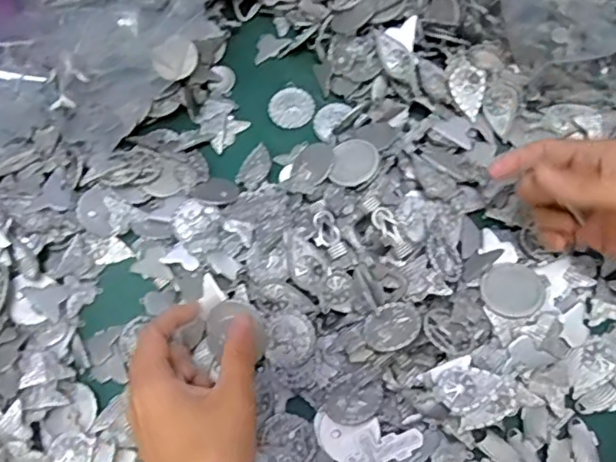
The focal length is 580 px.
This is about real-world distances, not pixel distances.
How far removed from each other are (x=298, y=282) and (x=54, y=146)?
225mm

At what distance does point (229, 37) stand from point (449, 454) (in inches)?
15.12

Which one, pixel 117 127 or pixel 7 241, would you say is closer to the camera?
pixel 7 241

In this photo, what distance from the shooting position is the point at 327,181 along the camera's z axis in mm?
429

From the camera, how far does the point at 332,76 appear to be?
1.590ft

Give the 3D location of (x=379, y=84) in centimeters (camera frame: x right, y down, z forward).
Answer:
(5.8, -11.8, 46.5)

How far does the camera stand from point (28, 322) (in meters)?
0.415

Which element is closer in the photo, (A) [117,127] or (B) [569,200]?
(B) [569,200]

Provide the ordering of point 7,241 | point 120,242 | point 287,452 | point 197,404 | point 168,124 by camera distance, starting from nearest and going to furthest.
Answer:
point 197,404 < point 287,452 < point 7,241 < point 120,242 < point 168,124

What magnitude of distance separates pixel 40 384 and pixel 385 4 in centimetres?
37.8

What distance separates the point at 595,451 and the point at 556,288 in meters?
0.104

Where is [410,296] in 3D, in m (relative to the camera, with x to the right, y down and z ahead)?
(0.068, 0.043, 0.380)

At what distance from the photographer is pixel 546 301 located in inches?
15.12

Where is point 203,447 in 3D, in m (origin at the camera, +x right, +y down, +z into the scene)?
(-0.051, 0.105, 0.280)

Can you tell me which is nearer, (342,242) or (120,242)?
(342,242)

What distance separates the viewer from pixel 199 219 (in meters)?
0.436

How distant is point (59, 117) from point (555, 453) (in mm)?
434

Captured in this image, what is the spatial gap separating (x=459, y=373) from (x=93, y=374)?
0.253 metres

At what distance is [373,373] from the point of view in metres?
0.367

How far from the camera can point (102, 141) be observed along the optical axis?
46.2cm

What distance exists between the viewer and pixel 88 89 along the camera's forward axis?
476 millimetres

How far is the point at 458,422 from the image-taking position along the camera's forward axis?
367 mm

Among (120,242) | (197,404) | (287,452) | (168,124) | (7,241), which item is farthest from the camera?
(168,124)
